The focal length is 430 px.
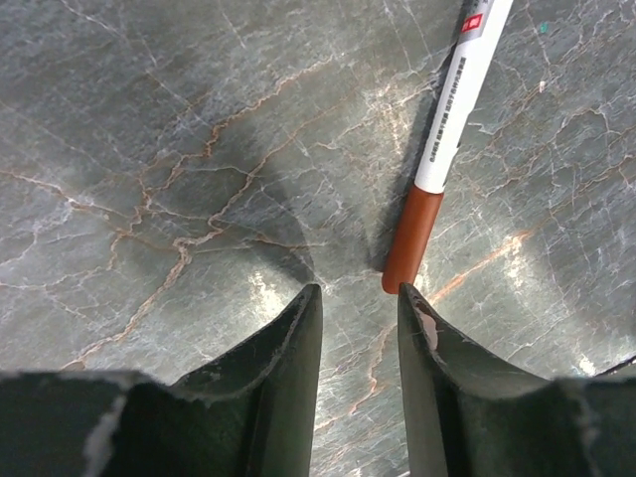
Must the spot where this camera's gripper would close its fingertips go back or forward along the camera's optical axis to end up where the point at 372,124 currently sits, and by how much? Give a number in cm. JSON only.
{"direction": "back", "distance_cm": 2.2}

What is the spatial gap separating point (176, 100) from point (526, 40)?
0.102 meters

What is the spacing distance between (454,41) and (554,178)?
75 millimetres

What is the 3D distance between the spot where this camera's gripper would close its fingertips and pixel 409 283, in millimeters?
19

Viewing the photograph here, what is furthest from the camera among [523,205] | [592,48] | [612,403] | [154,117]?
[523,205]

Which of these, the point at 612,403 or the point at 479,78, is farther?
the point at 479,78

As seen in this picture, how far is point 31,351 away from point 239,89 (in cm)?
10.2

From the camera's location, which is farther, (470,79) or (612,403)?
(470,79)

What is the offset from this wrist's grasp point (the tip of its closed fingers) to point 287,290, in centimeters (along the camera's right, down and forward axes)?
(-2.5, -0.1, 0.5)

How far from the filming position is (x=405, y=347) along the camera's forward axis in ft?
0.402

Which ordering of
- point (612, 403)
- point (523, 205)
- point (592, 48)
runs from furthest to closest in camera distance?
point (523, 205) → point (592, 48) → point (612, 403)

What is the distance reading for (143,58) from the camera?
0.334ft

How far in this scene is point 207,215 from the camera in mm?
129

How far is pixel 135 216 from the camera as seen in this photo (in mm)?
123

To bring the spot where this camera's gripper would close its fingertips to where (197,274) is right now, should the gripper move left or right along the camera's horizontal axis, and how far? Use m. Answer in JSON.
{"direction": "left", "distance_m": 0.052}

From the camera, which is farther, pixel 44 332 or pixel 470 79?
pixel 44 332

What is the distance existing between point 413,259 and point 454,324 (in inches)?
2.50

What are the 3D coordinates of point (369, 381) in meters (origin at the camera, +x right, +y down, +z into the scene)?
(0.024, 0.067, 0.200)

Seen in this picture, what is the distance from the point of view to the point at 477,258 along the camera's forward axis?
173 millimetres

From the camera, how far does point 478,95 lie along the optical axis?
0.426ft

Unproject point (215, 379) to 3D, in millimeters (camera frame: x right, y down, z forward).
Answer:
(-17, 24, 75)

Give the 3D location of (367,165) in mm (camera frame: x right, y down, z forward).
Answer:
(16, -23, 133)

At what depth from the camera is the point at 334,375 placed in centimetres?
19.0

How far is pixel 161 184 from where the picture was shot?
0.120 m

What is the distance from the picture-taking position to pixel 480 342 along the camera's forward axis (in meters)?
0.211

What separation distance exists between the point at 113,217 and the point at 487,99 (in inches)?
4.54

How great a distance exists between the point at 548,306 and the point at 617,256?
44mm
